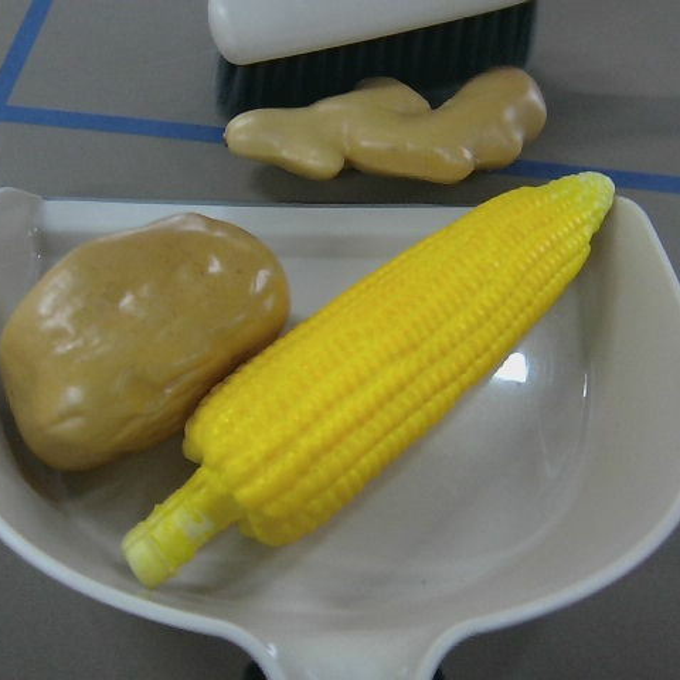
Which way do you tap the yellow corn cob, left or right in this view, to close the gap between it and the brown potato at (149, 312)? left
If a robot cleared objects in order of distance from the camera, farthest first, would the yellow corn cob be cleared before the knobbly ginger root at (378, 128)? no
If this image were displayed mirrored, would the brown potato show up on the right or left half? right
Would the lens need a longer focus distance for the knobbly ginger root than for the yellow corn cob? yes
A caption banner slides in from one edge of the photo. From which edge, top or bottom, must it come to cover the brown potato before the knobbly ginger root? bottom
